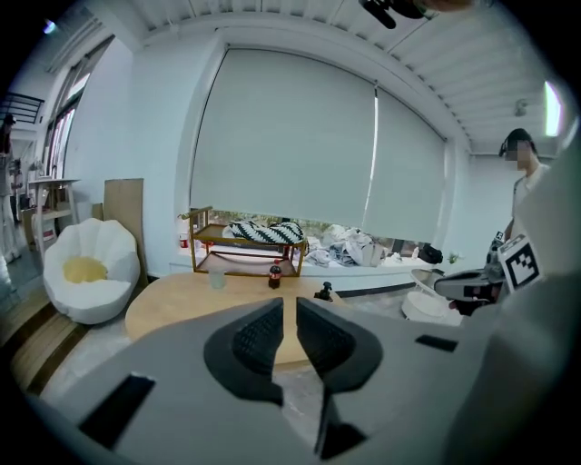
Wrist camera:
How far off is pixel (236, 181) from whoever took this picture? Report lengths in cm. Format: JSON Answer: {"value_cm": 109.7}
How far apart are pixel (240, 181) and pixel (236, 181) in real space, point to point? Report lengths in cm. Format: JSON Answer: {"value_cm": 3.2}
what is distance of pixel (279, 256) to the camera
Report lengths in cm. Format: JSON Answer: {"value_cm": 112.4}
